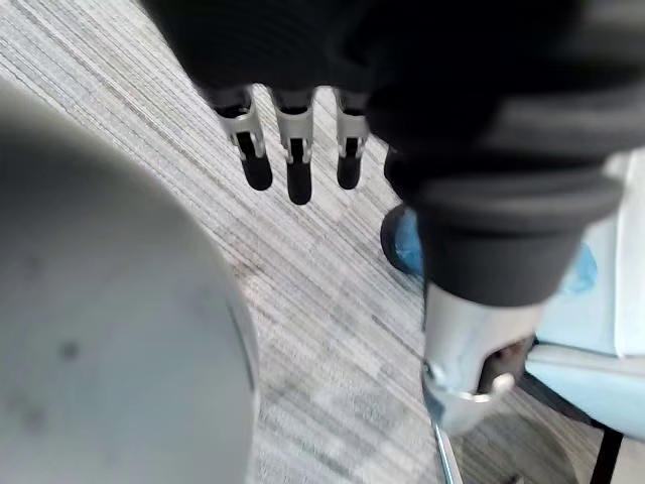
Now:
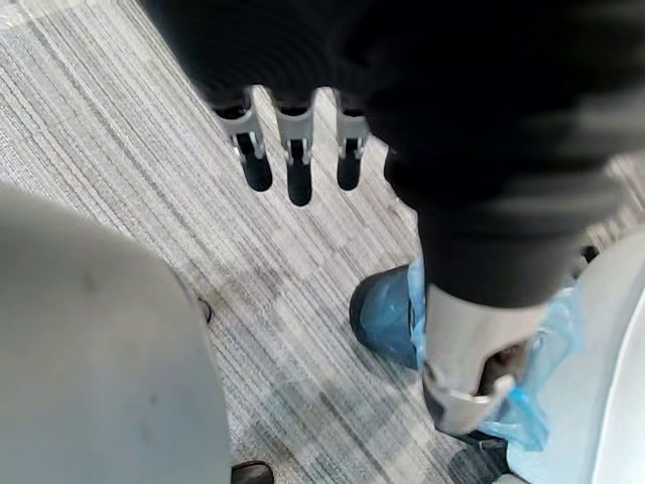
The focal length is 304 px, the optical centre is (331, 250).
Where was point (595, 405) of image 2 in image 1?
[605, 268]
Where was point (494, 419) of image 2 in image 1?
hidden
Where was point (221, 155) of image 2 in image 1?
hidden
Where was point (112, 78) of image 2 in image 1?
[113, 48]
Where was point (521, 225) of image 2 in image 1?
on the gripper
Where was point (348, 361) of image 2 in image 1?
[388, 285]
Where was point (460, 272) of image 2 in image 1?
on the gripper
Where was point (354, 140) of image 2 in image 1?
on the gripper
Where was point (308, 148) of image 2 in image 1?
on the gripper
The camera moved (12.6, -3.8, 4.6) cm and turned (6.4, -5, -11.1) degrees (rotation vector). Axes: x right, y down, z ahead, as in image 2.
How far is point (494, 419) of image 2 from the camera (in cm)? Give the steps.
In image 1: hidden, so can't triangulate
Depth ≈ 32.7 cm
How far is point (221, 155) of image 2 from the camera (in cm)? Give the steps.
In image 1: hidden, so can't triangulate
Depth ≈ 57.0 cm
